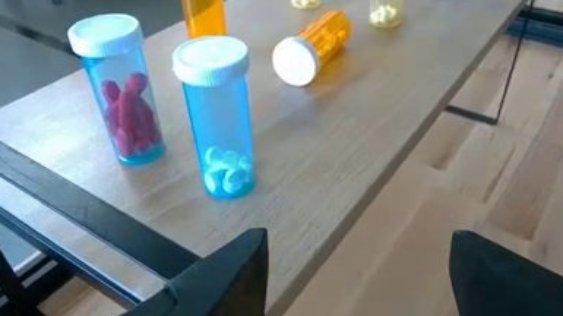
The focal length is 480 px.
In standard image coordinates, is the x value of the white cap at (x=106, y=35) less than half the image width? yes
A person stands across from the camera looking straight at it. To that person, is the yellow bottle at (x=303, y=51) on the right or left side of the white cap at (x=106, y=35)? left
